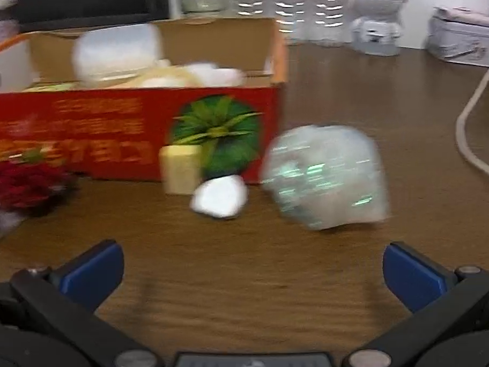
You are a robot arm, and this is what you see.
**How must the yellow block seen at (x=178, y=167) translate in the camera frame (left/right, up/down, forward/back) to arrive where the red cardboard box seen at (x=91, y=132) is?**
left: 6.1 centimetres / up: 2.3 centimetres / forward: 0.3 centimetres

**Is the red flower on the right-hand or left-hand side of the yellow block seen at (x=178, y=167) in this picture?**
left

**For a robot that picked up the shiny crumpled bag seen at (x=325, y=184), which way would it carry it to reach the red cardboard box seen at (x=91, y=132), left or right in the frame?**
left

